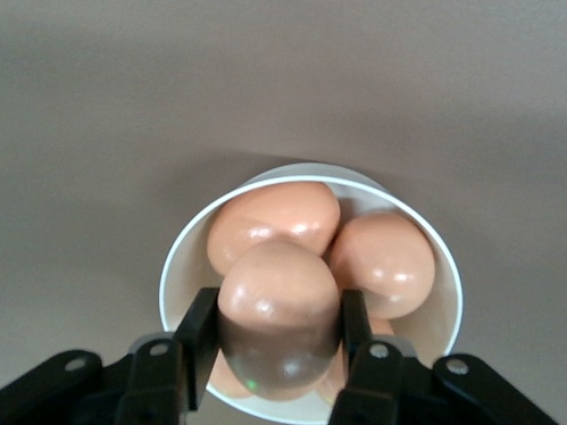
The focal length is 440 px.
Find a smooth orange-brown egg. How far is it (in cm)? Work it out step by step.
Pixel: (277, 317)
Edge pixels: (274, 240), (285, 394)
Size in pixels = sqrt((285 - 274)^2 + (394 - 240)^2) = 154 px
Real size: about 4.9 cm
Depth = focal length * real size / size in pixels = 440 * 4.9 / 154 = 14.0 cm
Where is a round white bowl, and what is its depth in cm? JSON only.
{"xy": [445, 266], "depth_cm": 17.6}
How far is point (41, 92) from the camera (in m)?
0.195
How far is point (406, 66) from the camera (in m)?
0.187
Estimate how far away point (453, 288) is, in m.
0.174
